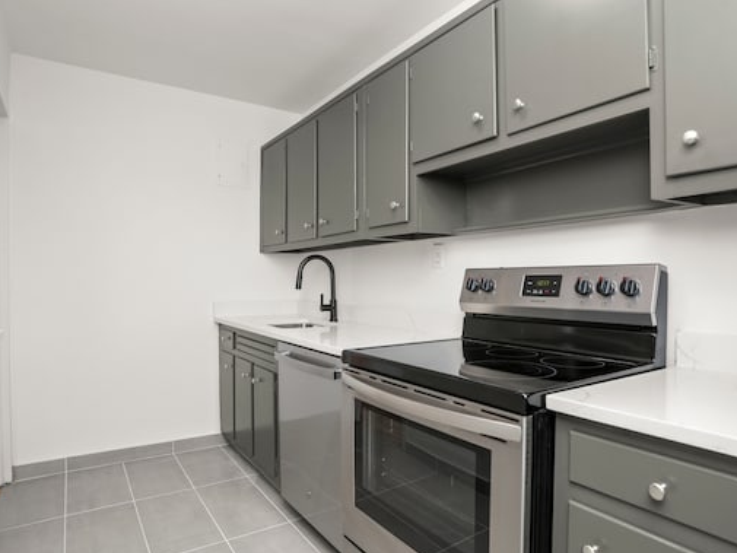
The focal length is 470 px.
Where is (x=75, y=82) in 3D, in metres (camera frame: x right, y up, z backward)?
(-1.77, 1.17, -2.87)

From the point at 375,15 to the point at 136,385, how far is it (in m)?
2.59

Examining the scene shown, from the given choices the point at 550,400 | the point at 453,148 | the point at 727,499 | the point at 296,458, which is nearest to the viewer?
the point at 727,499

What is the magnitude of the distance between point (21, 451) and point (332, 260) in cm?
214

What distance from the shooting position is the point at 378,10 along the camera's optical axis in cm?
225

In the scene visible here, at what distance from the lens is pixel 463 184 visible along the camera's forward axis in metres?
2.12

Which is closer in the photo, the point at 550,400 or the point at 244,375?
the point at 550,400

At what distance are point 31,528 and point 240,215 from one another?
2.10 m

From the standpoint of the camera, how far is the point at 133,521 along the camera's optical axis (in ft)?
7.34

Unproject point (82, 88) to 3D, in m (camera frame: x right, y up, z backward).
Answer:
(-1.74, 1.15, -2.89)

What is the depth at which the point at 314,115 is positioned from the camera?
8.93 feet

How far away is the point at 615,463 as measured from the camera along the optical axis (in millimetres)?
941

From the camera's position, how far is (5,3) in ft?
7.38

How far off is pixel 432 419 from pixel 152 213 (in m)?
2.54

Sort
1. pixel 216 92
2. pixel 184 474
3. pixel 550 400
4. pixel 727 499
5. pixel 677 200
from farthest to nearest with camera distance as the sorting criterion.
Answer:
1. pixel 216 92
2. pixel 184 474
3. pixel 677 200
4. pixel 550 400
5. pixel 727 499

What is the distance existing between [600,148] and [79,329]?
9.62 ft

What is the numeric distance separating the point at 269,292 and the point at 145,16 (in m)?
1.87

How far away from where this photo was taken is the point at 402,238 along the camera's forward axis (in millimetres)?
2343

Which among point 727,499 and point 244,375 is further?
point 244,375

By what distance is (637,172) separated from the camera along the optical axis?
1522mm

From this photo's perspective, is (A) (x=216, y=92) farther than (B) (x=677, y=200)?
Yes

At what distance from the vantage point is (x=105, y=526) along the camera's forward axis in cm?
220

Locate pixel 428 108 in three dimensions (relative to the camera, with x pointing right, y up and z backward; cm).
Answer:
(24, 66, -188)
